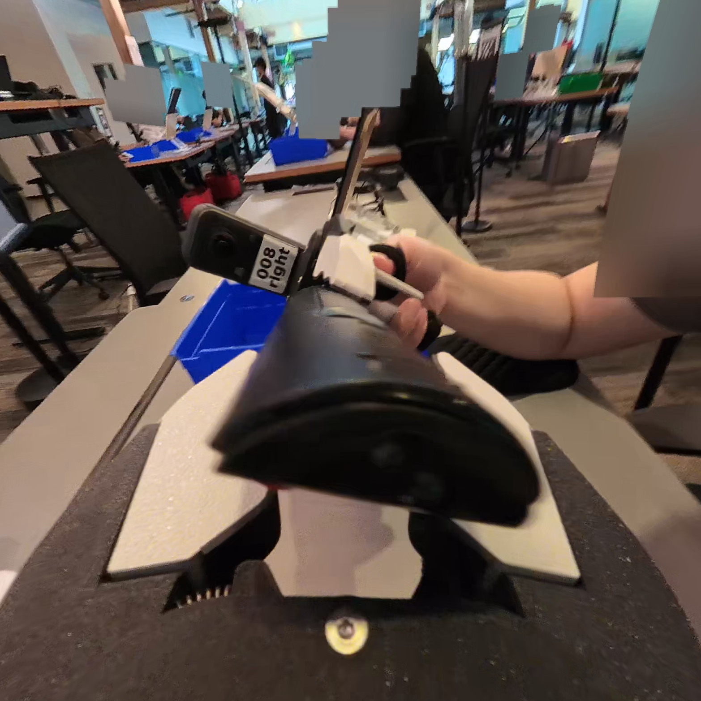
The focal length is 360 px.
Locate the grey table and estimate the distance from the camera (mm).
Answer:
[60,435], 466 mm

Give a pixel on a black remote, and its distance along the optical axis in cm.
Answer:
(367, 421), 5.3 cm

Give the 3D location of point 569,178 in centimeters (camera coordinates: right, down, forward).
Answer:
(222.9, -172.6, 380.2)

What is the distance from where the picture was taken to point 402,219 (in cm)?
118.5

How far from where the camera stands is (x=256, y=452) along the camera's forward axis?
0.174 ft

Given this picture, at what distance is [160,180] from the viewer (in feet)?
12.678

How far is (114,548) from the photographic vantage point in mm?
60

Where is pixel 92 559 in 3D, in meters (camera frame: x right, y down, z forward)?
(-0.043, 0.035, 0.058)

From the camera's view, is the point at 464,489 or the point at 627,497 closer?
the point at 464,489

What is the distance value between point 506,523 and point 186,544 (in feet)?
0.187

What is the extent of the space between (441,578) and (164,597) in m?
0.044

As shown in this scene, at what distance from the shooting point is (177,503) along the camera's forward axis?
0.224 feet

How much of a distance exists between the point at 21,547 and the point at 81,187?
1.168 metres

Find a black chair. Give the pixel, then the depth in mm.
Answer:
(116, 216), 1235 mm

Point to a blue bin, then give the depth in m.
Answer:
[228,328], 0.557 m

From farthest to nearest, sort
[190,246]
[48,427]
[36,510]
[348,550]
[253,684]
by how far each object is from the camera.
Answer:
[48,427] → [36,510] → [348,550] → [190,246] → [253,684]

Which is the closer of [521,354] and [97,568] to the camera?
[97,568]

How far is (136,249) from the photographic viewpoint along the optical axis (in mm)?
1259

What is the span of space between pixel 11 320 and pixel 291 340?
211.2 centimetres

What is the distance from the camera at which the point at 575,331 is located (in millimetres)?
402

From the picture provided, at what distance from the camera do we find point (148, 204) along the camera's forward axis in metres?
1.439
